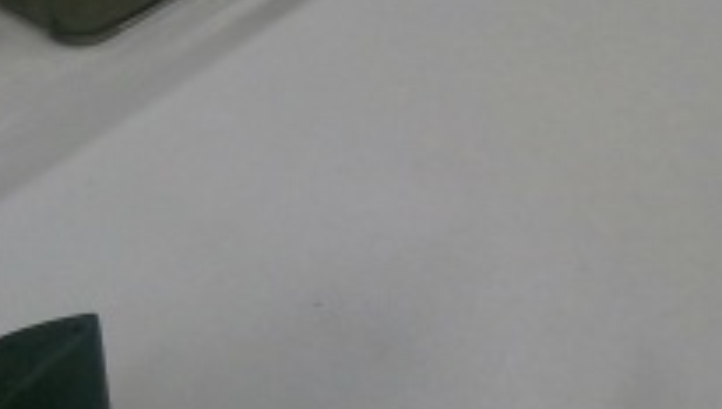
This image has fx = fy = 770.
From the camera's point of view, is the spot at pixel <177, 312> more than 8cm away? Yes.
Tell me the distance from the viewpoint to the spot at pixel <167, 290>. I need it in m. Maybe 0.167m.
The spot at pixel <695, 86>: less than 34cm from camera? Yes.
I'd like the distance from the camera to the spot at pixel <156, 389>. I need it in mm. Estimated at 149mm.
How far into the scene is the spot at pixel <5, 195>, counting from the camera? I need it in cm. 18.3cm, roughly.
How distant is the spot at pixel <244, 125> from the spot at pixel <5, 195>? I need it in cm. The distance is about 6.0cm.
